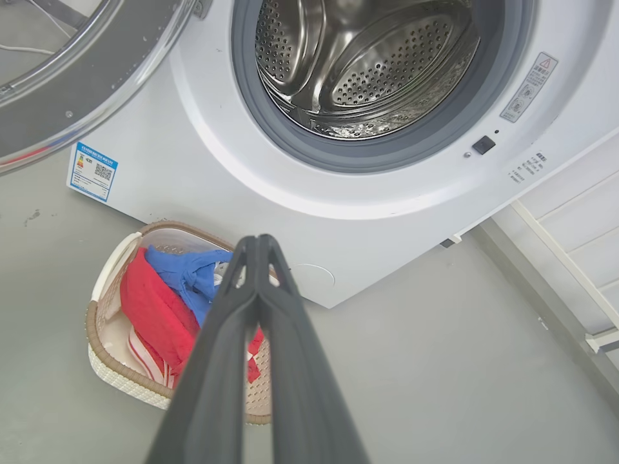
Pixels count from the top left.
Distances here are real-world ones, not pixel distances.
* **point [601, 249] ↔ point [355, 274] distance:** 63.3 inches
* **3D distance between point [403, 20] and point [264, 131]:** 18.6 inches
* **more distant of point [403, 20] / point [77, 28]:** point [403, 20]
* **nearer the camera, point [264, 131] or point [601, 249]:** point [264, 131]
* **point [355, 274] depth:** 25.7 inches
